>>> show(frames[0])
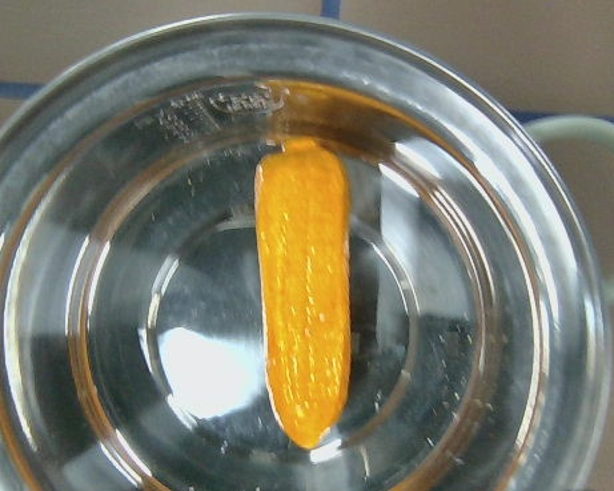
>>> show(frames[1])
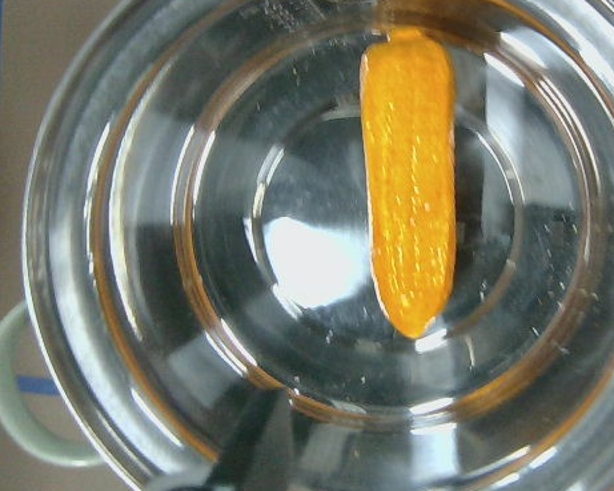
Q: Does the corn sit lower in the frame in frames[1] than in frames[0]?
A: No
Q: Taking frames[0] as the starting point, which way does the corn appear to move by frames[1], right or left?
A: Right
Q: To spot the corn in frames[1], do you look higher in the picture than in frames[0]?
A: Yes
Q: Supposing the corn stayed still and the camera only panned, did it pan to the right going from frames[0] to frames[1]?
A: No
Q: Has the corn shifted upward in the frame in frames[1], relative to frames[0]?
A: Yes
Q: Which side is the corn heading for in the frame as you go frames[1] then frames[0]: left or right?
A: Left
